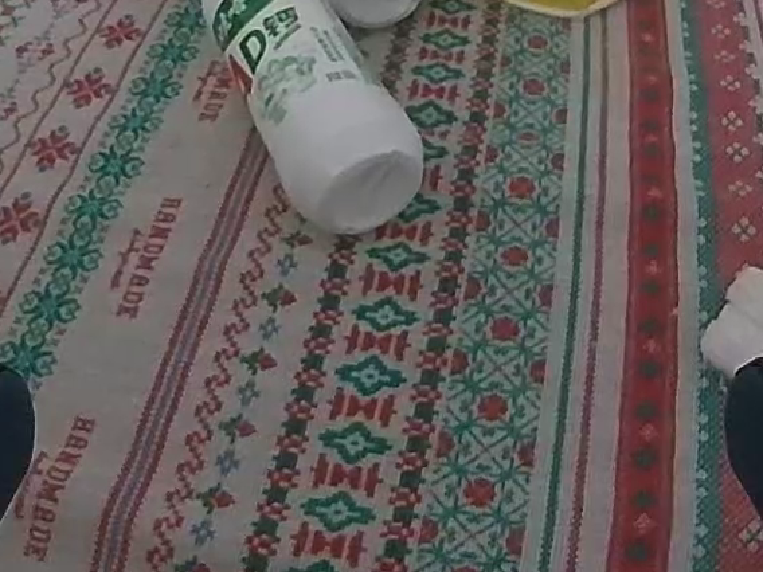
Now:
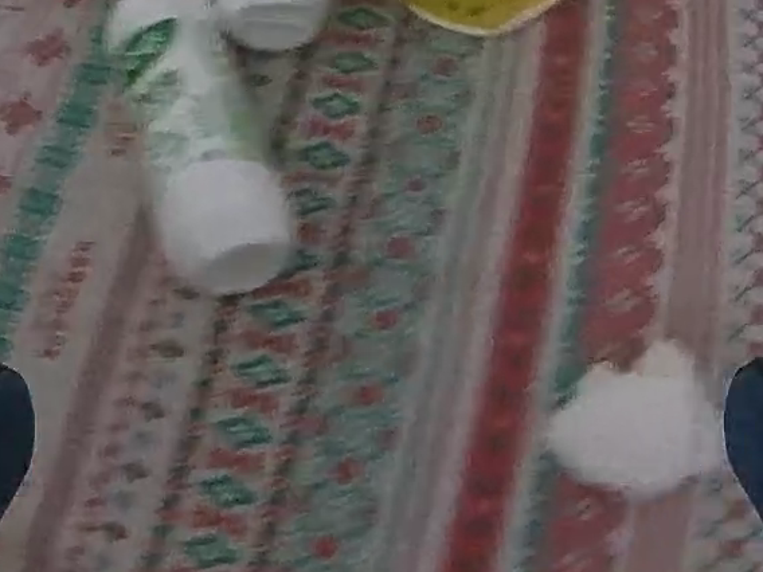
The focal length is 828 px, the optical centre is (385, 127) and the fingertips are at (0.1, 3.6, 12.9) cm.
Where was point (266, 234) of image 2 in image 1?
[408, 149]
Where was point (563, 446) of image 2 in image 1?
[720, 358]
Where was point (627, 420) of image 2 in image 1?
out of view
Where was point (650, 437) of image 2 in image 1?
out of view
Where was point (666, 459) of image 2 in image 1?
out of view
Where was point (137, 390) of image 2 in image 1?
[240, 341]
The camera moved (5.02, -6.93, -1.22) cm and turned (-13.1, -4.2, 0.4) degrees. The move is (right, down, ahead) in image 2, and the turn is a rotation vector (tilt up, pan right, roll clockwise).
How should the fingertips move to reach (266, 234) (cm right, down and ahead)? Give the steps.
Match in image 1: (408, 149)
Lens distortion: small
Corrected for the turn = (408, 149) rotated by (13.1, 4.2, -0.4) degrees = (470, -43)
Shift in y = -43 - 234 = -277 px
Pixels from centre = -43 - 127 = -170 px
Depth = (focal length * move down - pixels from centre * move ahead) / shift = (828 * (-6.93) - (-170) * (-1.22)) / (-277) = (-5738.04 - 207.4) / (-277) = -5945.44 / (-277) = 21.5 cm
Right of the camera = (x - centre x) * depth / focal length = (266 - 385) * 21.5 / 828 = -3.1 cm
Down from the camera = (y - centre y) * depth / focal length = (234 - 127) * 21.5 / 828 = 2.8 cm
From the fingertips = (right, down, depth) - fingertips = (-3.1, 2.8, 21.5) - (0.1, 3.6, 12.9) = (-3.2, -0.8, 8.6) cm
Between the fingers? no
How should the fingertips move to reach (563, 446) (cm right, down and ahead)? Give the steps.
Match in image 1: (720, 358)
Lens distortion: significant, but it mostly cancels in the depth
Corrected for the turn = (720, 358) rotated by (13.1, 4.2, -0.4) degrees = (780, 165)
Shift in y = 165 - 446 = -281 px
Pixels from centre = 165 - 127 = 38 px
Depth = (focal length * move down - pixels from centre * move ahead) / shift = (828 * (-6.93) - 38 * (-1.22)) / (-281) = (-5738.04 - (-46.36)) / (-281) = -5691.68 / (-281) = 20.3 cm
Right of the camera: about 4.7 cm
Down from the camera: about 8.4 cm
From the fingertips = (right, down, depth) - fingertips = (4.7, 8.4, 20.3) - (0.1, 3.6, 12.9) = (4.6, 4.8, 7.4) cm
Between the fingers? no
